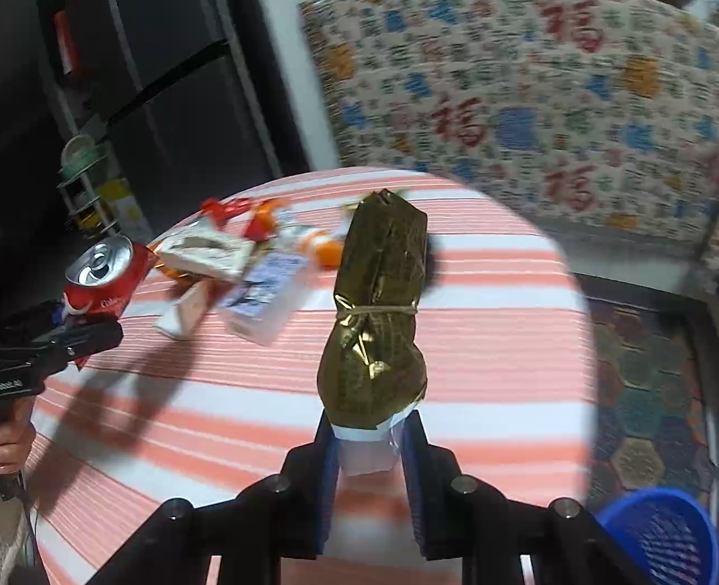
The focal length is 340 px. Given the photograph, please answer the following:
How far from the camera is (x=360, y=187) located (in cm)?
47.4

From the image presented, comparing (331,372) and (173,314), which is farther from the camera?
(173,314)

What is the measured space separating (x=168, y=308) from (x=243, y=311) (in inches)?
6.22

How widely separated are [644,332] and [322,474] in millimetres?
972

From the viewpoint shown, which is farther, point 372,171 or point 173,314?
point 372,171

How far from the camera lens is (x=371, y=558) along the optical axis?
141mm

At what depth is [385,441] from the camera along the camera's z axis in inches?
4.06

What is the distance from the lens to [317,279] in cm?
32.0

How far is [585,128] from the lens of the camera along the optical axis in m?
0.500

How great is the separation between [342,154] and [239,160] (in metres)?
0.304

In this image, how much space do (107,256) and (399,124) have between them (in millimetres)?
667

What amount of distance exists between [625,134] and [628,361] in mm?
525

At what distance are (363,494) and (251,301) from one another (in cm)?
17.4

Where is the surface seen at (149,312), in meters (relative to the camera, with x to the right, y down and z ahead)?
(-0.258, 0.018, 0.364)

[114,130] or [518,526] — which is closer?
[518,526]

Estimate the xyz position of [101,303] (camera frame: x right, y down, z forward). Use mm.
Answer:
(-143, 2, 149)

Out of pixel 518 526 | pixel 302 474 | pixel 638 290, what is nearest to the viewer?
pixel 518 526

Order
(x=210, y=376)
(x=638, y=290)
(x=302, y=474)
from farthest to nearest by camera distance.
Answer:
(x=638, y=290) → (x=210, y=376) → (x=302, y=474)

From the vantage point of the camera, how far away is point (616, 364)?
2.084 ft

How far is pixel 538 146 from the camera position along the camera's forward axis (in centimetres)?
57.7

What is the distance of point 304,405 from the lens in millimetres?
226

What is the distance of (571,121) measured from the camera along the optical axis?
50.6 cm

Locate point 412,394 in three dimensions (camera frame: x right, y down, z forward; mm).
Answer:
(17, 32, 103)
